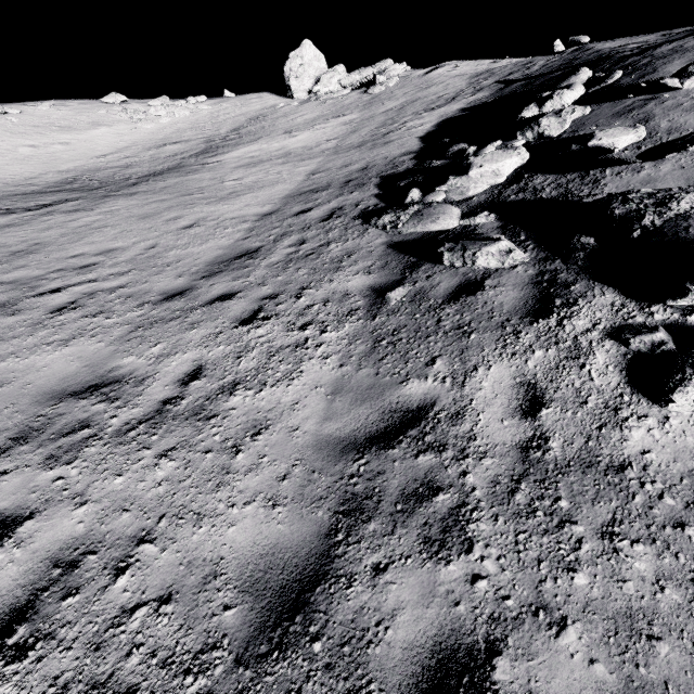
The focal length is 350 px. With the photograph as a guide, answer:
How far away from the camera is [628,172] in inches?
233

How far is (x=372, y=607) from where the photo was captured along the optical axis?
8.10 feet

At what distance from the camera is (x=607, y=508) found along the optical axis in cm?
271

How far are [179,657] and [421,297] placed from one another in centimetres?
459

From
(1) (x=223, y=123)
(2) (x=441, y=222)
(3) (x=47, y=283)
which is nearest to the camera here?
(2) (x=441, y=222)

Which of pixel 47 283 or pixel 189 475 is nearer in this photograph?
pixel 189 475

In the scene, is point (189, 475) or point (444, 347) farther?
point (444, 347)

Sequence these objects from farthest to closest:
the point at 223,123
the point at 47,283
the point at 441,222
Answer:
the point at 223,123
the point at 47,283
the point at 441,222

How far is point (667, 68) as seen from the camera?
8.73 meters

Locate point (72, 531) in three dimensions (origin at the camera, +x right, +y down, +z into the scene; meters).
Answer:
(-2.52, 1.69, 3.18)

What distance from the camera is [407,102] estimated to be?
16.4 metres

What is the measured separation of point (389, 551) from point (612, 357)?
2941 mm

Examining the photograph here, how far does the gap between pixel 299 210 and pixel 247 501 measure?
795cm

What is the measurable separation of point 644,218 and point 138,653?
678 centimetres

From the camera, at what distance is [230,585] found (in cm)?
273

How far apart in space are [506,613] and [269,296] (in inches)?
202

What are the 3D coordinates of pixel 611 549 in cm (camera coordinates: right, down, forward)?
(190, 145, 250)

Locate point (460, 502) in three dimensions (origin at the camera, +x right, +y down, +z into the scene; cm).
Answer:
(96, 132, 295)

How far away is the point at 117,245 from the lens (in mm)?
9164

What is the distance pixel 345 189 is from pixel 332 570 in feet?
31.6

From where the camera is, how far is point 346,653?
2295 millimetres

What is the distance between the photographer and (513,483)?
3004 millimetres

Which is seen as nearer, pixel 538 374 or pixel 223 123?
pixel 538 374
